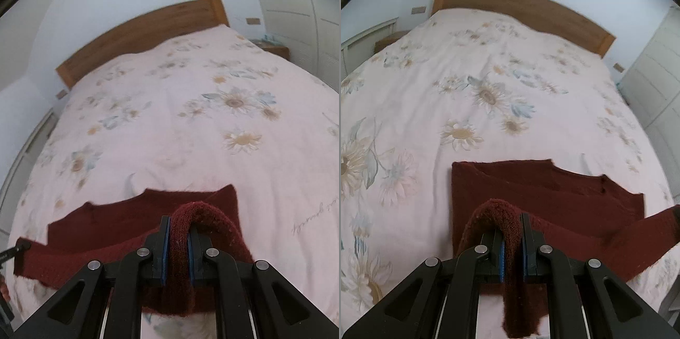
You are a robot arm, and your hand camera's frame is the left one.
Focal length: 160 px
[request] Is the spot at <237, 292> nearer the camera than the spot at <188, 122>, or is it the reverse? Answer in JSON.
[reply] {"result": "spot at <237, 292>"}
[request] From the camera's point of view, is the spot at <110, 83> or the spot at <278, 86> farther away? Answer in JSON.
[reply] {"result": "spot at <110, 83>"}
[request] Quick one: the spot at <103, 186> nearer the lens than the spot at <289, 147>? Answer in JSON.
[reply] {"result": false}
[request] Camera-to-spot at <226, 263> range (cm)? Answer in JSON.
[reply] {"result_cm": 6.3}
[request] how far is it the spot at <110, 83> to the spot at <289, 147>
Answer in cm. Answer in JSON.
[reply] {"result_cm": 107.4}
[request] how far between the spot at <103, 186> and the spot at <226, 263>
Answer in cm. Answer in JSON.
[reply] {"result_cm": 38.8}
